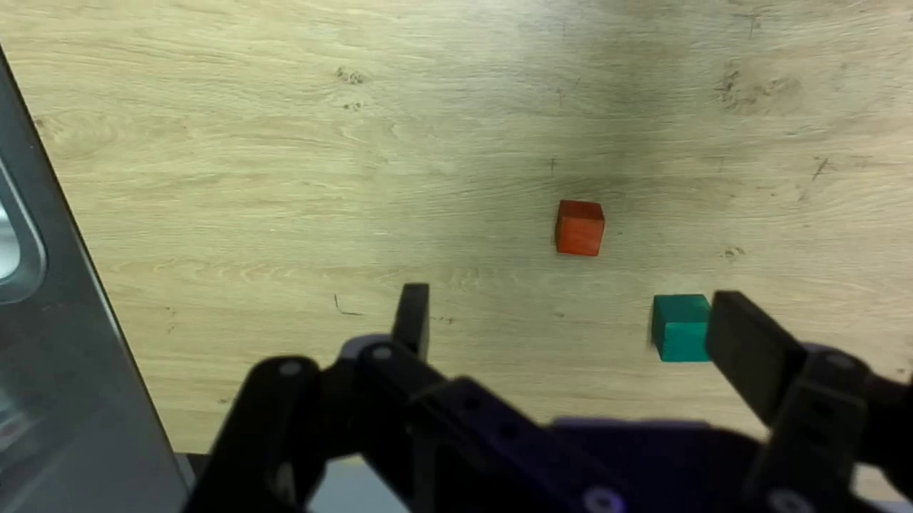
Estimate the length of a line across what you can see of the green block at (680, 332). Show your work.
Actual size ~ 6.8 cm
Endpoints: (680, 295), (680, 361)
Apparent size = 361 - 295 = 66 px
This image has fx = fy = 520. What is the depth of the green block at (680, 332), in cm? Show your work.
Distance from the camera = focal length * actual size / apparent size = 520 * 6.8 / 66 = 53.6 cm
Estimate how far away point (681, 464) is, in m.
0.087
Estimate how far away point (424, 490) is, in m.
0.101
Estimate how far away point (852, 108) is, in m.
0.445
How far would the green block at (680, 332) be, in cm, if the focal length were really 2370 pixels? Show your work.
Distance from the camera = focal length * actual size / apparent size = 2370 * 6.8 / 66 = 244.2 cm
